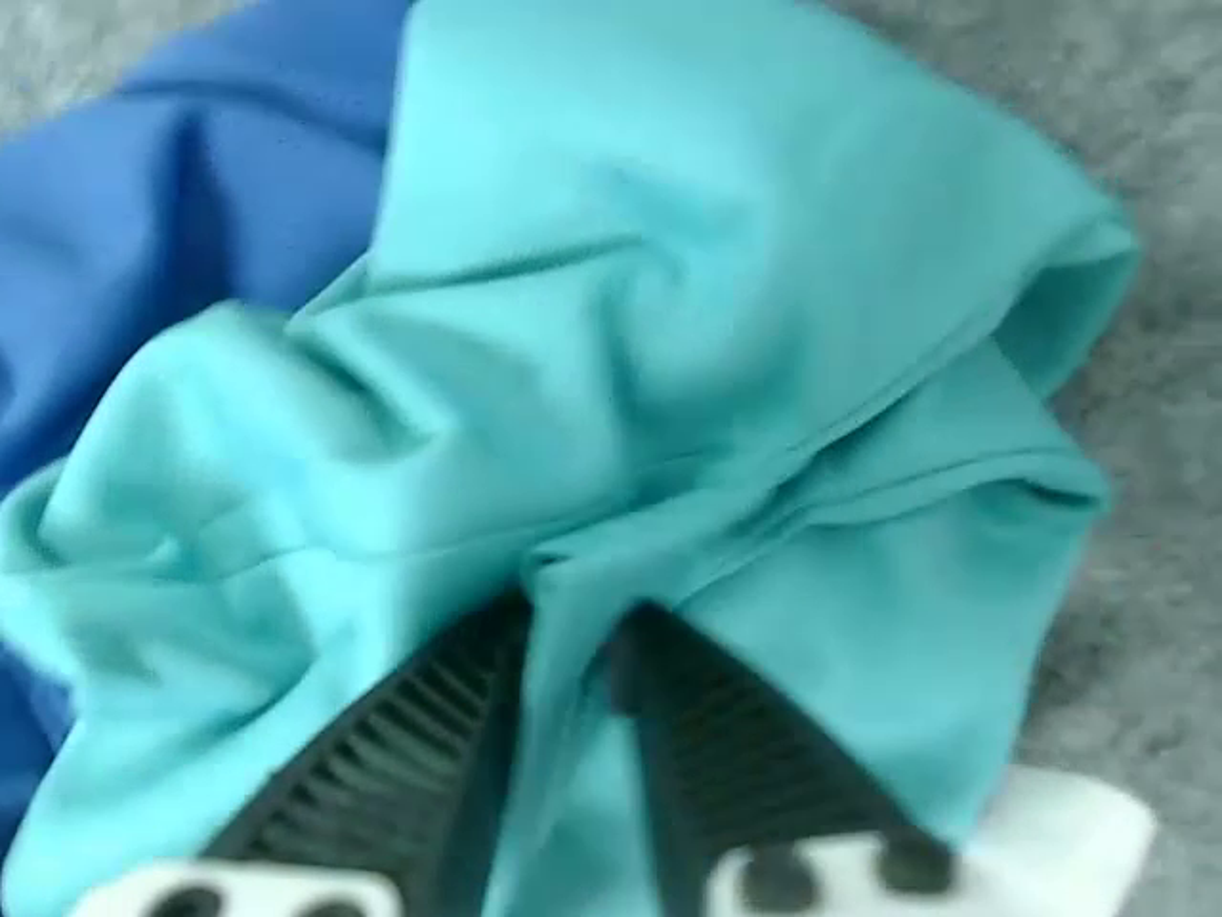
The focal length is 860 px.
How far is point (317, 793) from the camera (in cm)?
8.8
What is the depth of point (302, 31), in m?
0.164
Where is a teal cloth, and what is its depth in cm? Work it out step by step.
Location: (711, 319)
Opposite edges: (65, 458), (1085, 458)
Size in the image = 1085 − 65 = 1020 px
Actual size ≈ 14.5 cm
Distance = focal length × actual size / size in the image = 860 × 14.5 / 1020 = 12.2 cm
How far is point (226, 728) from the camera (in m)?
0.115
